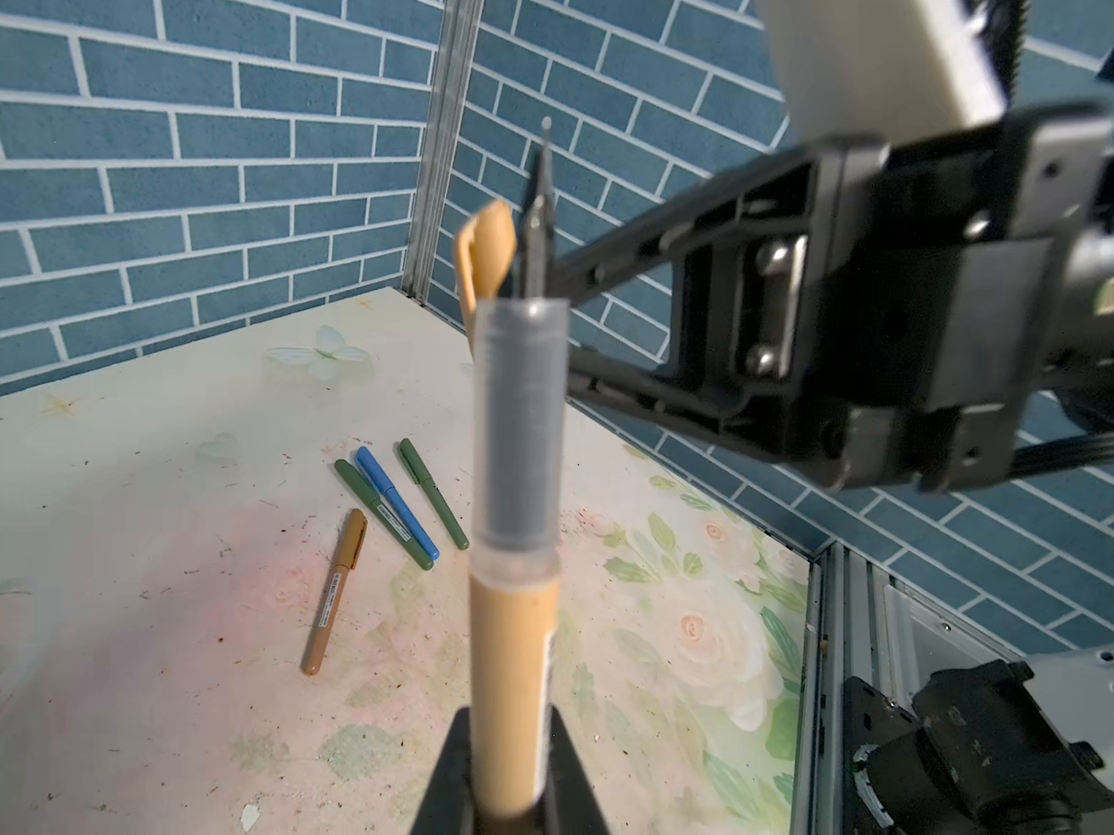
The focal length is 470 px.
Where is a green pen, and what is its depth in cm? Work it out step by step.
Location: (364, 491)
Edges: (337, 460), (430, 568)
Apparent size = sqrt((430 - 337)^2 + (568 - 460)^2) = 143 px
Actual size: about 13.9 cm
Depth = focal length * actual size / apparent size = 470 * 13.9 / 143 = 45.7 cm
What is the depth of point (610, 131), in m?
0.568
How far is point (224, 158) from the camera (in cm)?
46.2
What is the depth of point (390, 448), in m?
0.505
